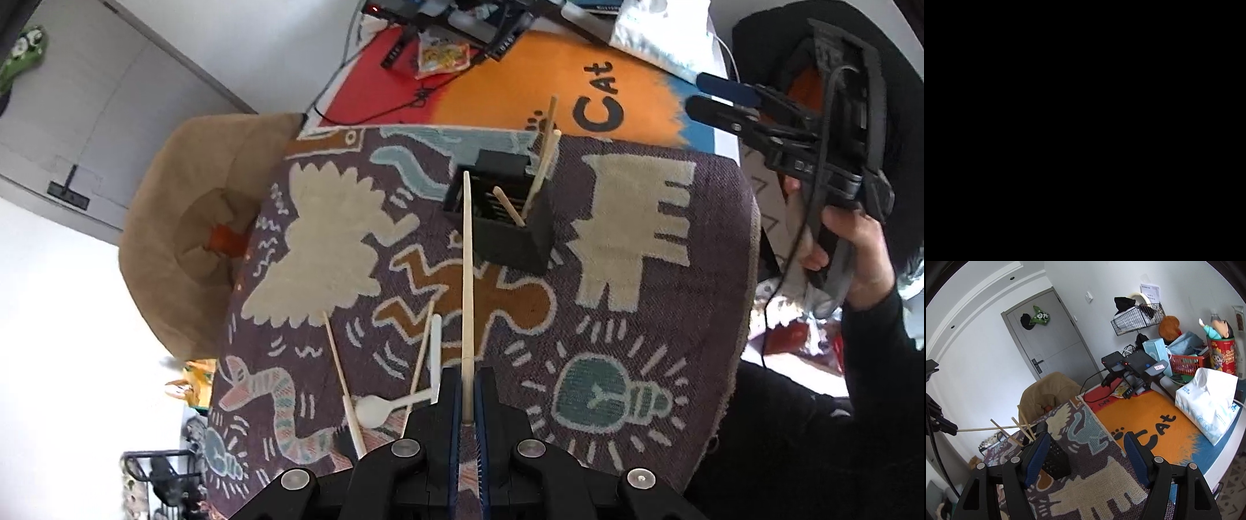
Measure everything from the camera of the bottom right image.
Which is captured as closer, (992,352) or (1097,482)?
(1097,482)

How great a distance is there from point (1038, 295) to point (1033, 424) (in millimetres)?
1869

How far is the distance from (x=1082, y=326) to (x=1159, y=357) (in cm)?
139.4

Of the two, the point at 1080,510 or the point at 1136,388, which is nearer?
the point at 1080,510

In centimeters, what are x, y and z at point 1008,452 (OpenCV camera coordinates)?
(-37.0, 28.4, 47.5)

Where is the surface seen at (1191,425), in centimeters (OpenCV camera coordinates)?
(23.2, 7.2, 20.5)

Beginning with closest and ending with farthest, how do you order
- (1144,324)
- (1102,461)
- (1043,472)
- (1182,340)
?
(1102,461) → (1043,472) → (1182,340) → (1144,324)

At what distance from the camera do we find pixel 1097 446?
0.293m

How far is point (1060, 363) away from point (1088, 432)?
1.575m

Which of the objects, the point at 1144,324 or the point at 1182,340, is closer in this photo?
the point at 1182,340

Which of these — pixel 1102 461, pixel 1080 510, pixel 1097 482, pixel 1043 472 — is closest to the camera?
pixel 1080 510

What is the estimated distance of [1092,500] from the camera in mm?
167

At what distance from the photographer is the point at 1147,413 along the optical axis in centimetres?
32.3

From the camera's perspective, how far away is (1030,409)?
85.7 cm

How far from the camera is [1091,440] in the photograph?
1.063ft

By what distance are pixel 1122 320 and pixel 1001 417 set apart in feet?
6.883

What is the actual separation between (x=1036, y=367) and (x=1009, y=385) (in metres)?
0.499

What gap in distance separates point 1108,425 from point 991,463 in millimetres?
615

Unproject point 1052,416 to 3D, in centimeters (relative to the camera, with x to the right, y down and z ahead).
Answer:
(-16.1, 12.3, 59.6)

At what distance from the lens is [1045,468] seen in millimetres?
231

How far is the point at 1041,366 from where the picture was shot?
68.62 inches

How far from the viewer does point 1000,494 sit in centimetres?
23.9

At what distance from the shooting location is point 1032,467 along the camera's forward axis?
0.225ft
